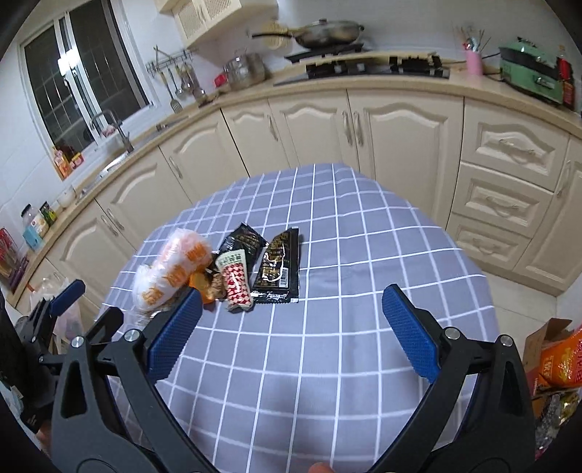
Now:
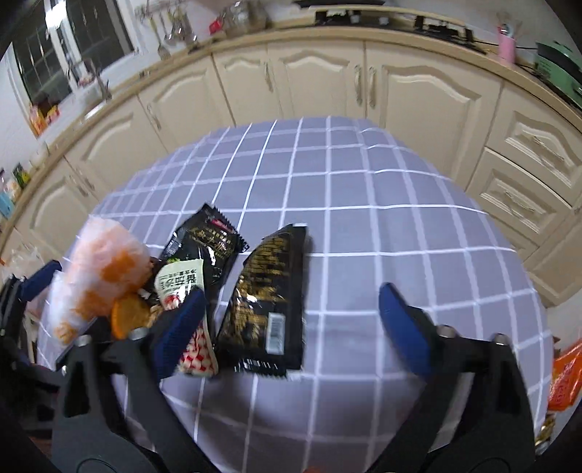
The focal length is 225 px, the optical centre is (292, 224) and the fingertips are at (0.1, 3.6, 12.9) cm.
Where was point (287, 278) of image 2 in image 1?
[289, 251]
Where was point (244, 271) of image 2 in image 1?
[267, 250]
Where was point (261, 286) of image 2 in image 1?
[276, 255]
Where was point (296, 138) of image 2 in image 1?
[293, 182]
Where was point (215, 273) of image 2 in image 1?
[250, 257]
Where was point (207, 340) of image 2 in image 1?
[247, 287]
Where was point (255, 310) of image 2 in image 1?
[273, 267]
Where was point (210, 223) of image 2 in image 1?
[245, 233]
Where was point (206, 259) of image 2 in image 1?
[245, 249]
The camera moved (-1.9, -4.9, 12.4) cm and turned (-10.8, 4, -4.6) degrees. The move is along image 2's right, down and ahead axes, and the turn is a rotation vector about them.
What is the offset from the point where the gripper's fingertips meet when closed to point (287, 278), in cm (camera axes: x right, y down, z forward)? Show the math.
Same point in image 1: (289, 251)
Lens distortion: small
Without the rotation = (289, 251) rotated by (10.8, -4, 4.6) degrees = (273, 208)
Shift in y = 208 - 278 = -70 px
Pixels from centre = 208 - 224 = -16 px
Depth = (focal length × move down - pixels from centre × move ahead) / shift = (225 × (-4.9) - (-16) × 12.4) / (-70) = (-1102.5 - (-198.4)) / (-70) = -904.1 / (-70) = 12.9 cm
Right of the camera = (x - centre x) × depth / focal length = (287 - 292) × 12.9 / 225 = -0.3 cm
Down from the camera = (y - centre y) × depth / focal length = (278 - 224) × 12.9 / 225 = 3.1 cm
From the fingertips = (right, down, depth) - fingertips = (-0.3, 3.1, 12.9) - (0.1, 3.6, 12.9) = (-0.4, -0.5, 0.0) cm
Between the fingers? yes
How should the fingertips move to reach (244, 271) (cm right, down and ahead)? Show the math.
Same point in image 1: (267, 250)
Lens distortion: small
Without the rotation = (267, 250) rotated by (10.8, -4, 4.6) degrees = (251, 205)
Shift in y = 205 - 271 = -66 px
Pixels from centre = 205 - 224 = -19 px
Depth = (focal length × move down - pixels from centre × move ahead) / shift = (225 × (-4.9) - (-19) × 12.4) / (-66) = (-1102.5 - (-235.6)) / (-66) = -866.9 / (-66) = 13.1 cm
Right of the camera = (x - centre x) × depth / focal length = (244 - 292) × 13.1 / 225 = -2.8 cm
Down from the camera = (y - centre y) × depth / focal length = (271 - 224) × 13.1 / 225 = 2.7 cm
From the fingertips = (right, down, depth) - fingertips = (-2.8, 2.7, 13.1) - (0.1, 3.6, 12.9) = (-2.9, -0.9, 0.2) cm
Between the fingers? maybe
